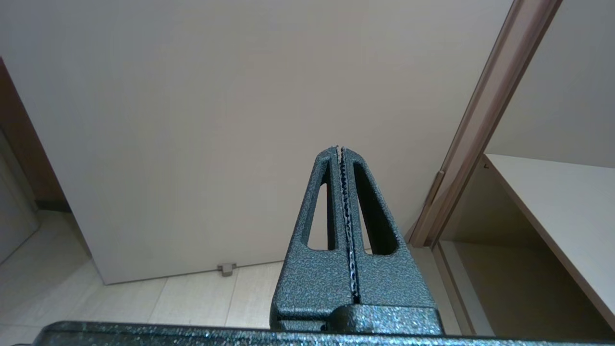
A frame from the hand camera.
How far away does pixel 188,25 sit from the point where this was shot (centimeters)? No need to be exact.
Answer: 51 centimeters
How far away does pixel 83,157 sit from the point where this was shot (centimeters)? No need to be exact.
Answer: 61 centimeters
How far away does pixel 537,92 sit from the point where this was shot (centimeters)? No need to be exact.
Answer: 65 centimeters
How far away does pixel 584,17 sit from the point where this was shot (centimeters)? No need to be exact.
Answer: 55 centimeters
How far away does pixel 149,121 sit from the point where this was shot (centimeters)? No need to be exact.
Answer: 60 centimeters
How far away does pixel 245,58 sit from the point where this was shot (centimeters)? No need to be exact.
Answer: 56 centimeters
